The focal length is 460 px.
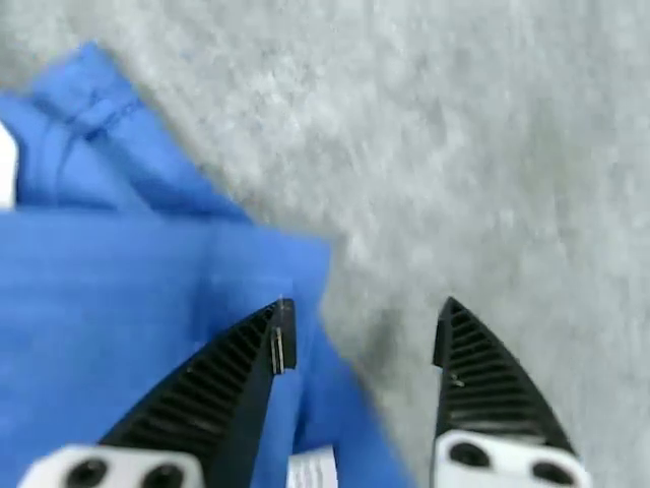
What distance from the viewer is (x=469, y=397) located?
9.1 centimetres

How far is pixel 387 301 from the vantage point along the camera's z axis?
16.3 centimetres

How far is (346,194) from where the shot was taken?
153 millimetres

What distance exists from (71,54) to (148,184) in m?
0.041

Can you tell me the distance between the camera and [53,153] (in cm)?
12.7

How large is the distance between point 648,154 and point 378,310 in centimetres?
10.7

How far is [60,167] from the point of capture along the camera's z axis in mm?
128

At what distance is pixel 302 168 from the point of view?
14.8cm

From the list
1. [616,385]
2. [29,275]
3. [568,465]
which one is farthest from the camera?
[616,385]

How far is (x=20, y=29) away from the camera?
0.127 meters

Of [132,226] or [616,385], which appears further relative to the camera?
[616,385]

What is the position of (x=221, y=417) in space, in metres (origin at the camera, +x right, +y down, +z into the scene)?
(-0.017, 0.033, 0.086)

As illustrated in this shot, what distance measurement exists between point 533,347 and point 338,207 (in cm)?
8.7

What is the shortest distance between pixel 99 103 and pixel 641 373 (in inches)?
8.05

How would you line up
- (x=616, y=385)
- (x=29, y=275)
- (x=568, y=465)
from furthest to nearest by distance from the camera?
(x=616, y=385)
(x=29, y=275)
(x=568, y=465)

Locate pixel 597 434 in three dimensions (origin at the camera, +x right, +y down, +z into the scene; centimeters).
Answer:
(10.8, 7.4, 17.5)

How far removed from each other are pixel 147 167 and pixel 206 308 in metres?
0.046

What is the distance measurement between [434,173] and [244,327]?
8.1 cm

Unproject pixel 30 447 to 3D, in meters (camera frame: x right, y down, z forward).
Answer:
(-0.085, 0.063, 0.139)

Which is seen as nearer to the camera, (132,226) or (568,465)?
(568,465)

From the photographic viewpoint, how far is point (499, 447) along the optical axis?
7.7cm

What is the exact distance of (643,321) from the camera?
0.166 metres

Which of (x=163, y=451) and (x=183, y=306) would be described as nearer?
(x=163, y=451)
